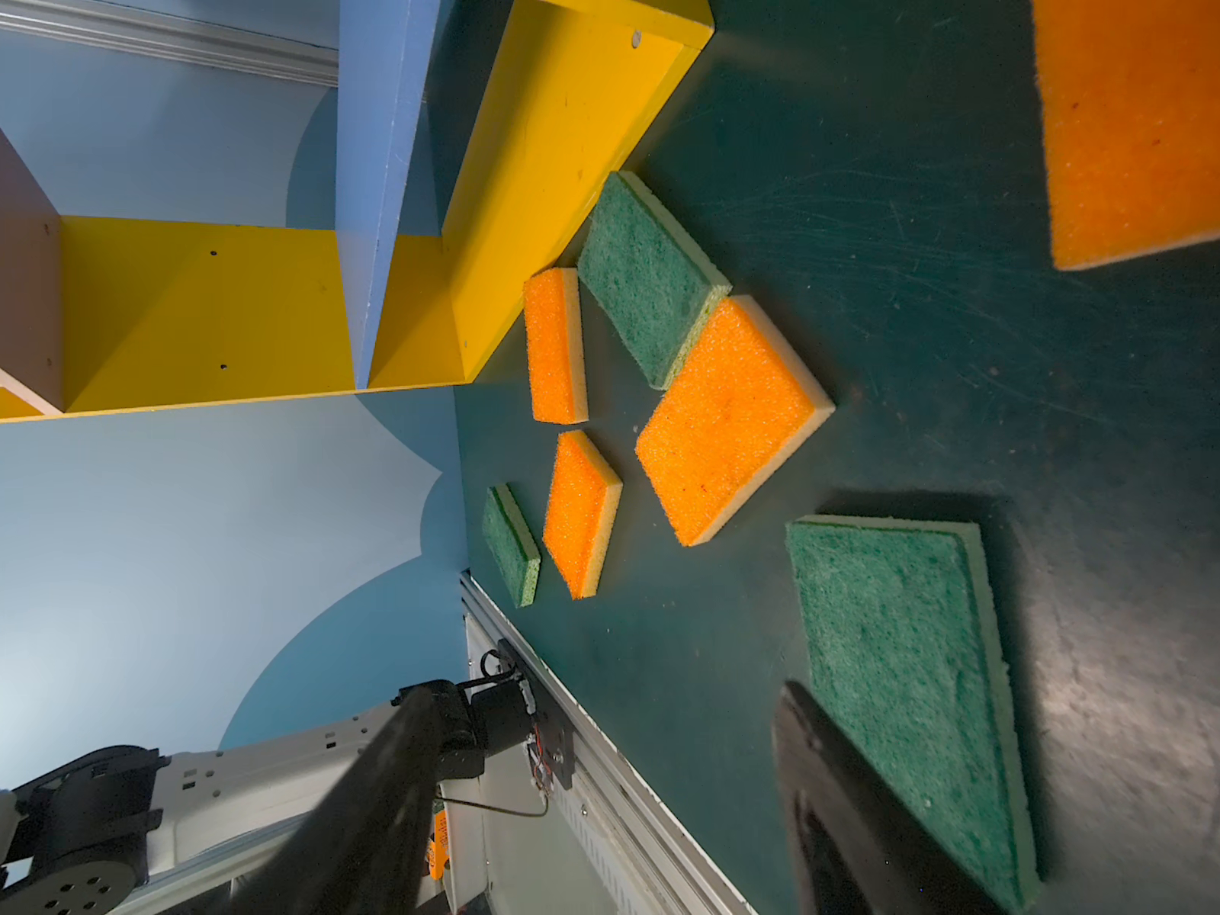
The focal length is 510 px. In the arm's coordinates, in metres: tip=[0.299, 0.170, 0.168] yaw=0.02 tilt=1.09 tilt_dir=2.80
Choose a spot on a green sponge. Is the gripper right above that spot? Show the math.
Green sponge: pixel (648, 274)
Where the gripper would land: (992, 543)
Offset right in the picture ≈ -0.172 m
Offset up in the picture ≈ 0.095 m
Picture right, in the arm's axes = (cos(yaw), sin(yaw)) = (cos(0.02), sin(0.02)) = (1.000, 0.020)
Picture up, in the arm's axes = (-sin(yaw), cos(yaw)) = (-0.020, 1.000)
Move = offset right × picture right + offset up × picture up = -0.172 × (1.000, 0.020) + 0.095 × (-0.020, 1.000) = (-0.174, 0.092) m
New position = tip + move = (0.299, 0.170) + (-0.174, 0.092) = (0.125, 0.262) m
Length of the move = √((-0.174)² + 0.092²) = 0.197 m
Lined up (within 0.02 m)? 0.197 ≥ 0.02, so no
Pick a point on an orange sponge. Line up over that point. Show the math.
Orange sponge: pixel (745, 405)
Where the gripper would land: (992, 543)
Offset right in the picture ≈ -0.096 m
Offset up in the picture ≈ 0.034 m
Picture right, in the arm's axes = (cos(yaw), sin(yaw)) = (cos(0.02), sin(0.02)) = (1.000, 0.020)
Picture up, in the arm's axes = (-sin(yaw), cos(yaw)) = (-0.020, 1.000)
Move = offset right × picture right + offset up × picture up = -0.096 × (1.000, 0.020) + 0.034 × (-0.020, 1.000) = (-0.097, 0.032) m
New position = tip + move = (0.299, 0.170) + (-0.097, 0.032) = (0.202, 0.202) m
Length of the move = √((-0.097)² + 0.032²) = 0.102 m
Lined up before moving (within 0.02 m)? 0.102 ≥ 0.02, so no
